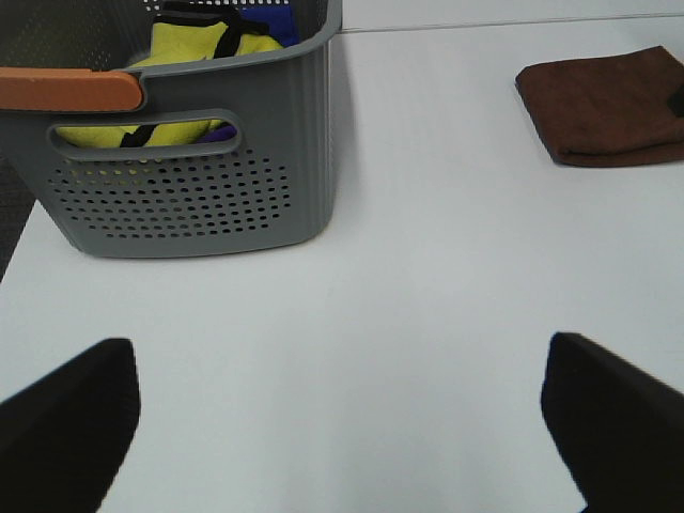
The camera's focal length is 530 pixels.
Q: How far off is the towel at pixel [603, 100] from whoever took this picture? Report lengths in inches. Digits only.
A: 20.3
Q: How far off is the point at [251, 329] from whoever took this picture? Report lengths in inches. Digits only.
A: 15.4
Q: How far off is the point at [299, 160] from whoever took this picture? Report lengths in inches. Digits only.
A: 14.2
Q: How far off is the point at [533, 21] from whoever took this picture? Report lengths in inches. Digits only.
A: 25.6
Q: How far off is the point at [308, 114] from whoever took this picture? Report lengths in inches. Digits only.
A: 13.1
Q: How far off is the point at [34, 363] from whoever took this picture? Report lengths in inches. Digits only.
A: 15.0
